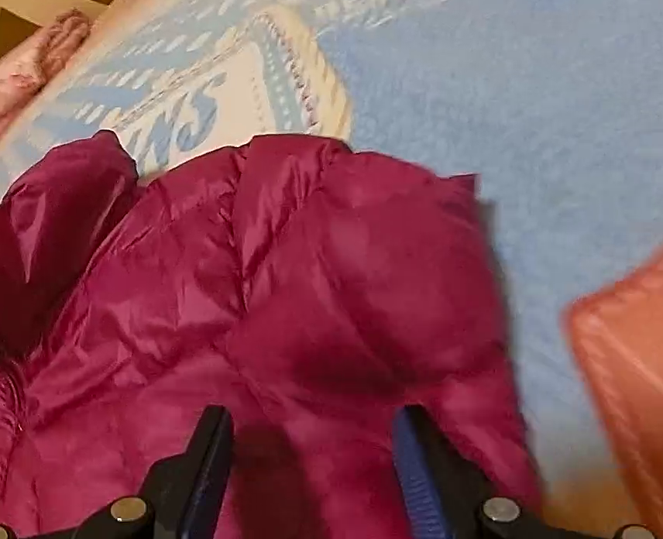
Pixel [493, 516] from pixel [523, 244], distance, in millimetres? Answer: roughly 92 millimetres
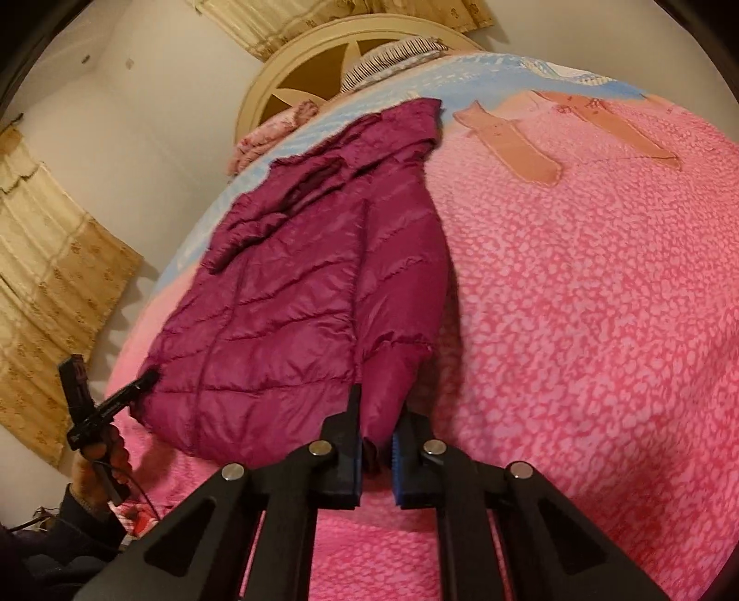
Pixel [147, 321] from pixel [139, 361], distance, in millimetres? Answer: roughly 209 millimetres
